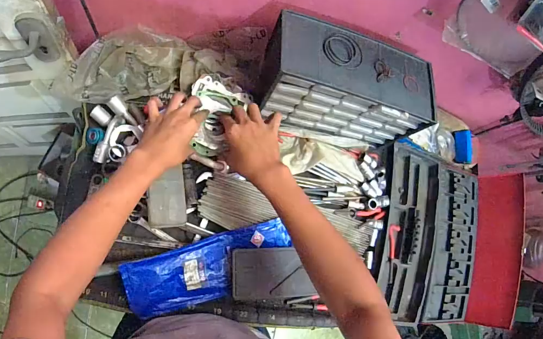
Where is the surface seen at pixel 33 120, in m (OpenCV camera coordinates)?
(-0.719, -0.173, 0.839)

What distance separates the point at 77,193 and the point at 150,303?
0.795ft

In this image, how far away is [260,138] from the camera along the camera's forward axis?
1.702 ft

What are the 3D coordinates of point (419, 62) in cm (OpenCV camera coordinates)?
(28.9, -19.8, 56.4)

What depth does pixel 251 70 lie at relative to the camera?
0.629 m

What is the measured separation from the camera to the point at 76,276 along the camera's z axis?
308 millimetres

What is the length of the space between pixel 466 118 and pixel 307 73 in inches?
24.15

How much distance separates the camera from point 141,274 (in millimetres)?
502

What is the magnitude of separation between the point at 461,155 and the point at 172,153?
74.2 cm

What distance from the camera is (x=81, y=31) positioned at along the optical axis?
57.3cm

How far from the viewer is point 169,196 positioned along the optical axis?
1.794 feet

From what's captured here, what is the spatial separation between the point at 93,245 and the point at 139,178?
4.59 inches

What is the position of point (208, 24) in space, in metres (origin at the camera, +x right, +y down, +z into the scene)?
(-0.105, -0.279, 0.593)

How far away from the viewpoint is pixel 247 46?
0.614 m

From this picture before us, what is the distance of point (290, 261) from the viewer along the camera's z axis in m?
0.587

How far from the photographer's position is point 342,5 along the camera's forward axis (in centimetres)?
52.6
